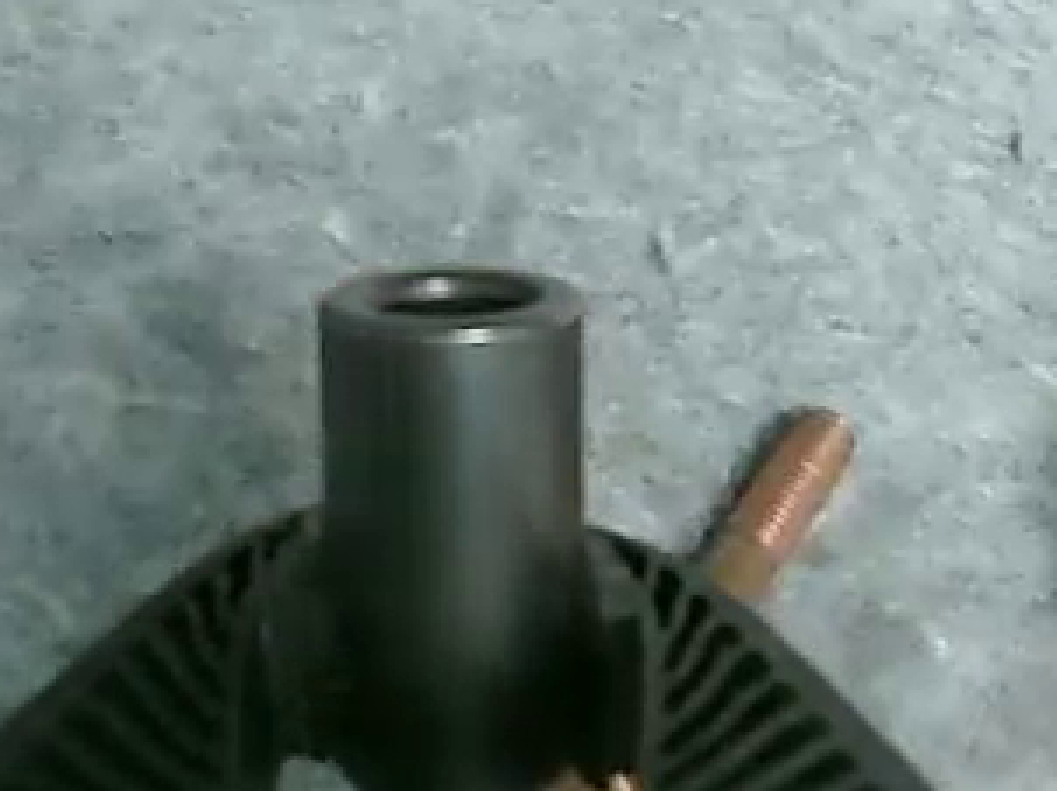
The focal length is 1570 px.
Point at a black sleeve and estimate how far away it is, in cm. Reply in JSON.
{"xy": [456, 488], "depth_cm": 11.0}
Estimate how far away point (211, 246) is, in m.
0.21
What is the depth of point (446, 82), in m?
0.24
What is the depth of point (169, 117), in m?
0.22
